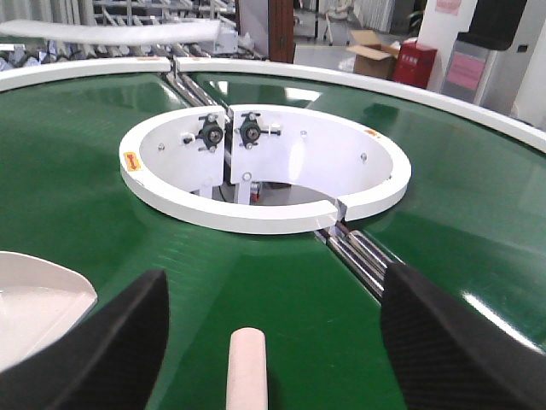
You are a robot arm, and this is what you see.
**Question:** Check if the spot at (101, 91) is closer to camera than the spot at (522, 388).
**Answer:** Nope.

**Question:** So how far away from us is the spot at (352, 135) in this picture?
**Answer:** About 113.5 centimetres.

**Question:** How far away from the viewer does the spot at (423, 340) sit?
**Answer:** About 9.0 centimetres.

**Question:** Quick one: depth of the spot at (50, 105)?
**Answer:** About 113.3 centimetres.

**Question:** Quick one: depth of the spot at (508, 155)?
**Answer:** About 117.0 centimetres.

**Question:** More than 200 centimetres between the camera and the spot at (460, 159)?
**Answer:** Nope.

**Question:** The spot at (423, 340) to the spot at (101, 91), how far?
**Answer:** About 134.9 centimetres.

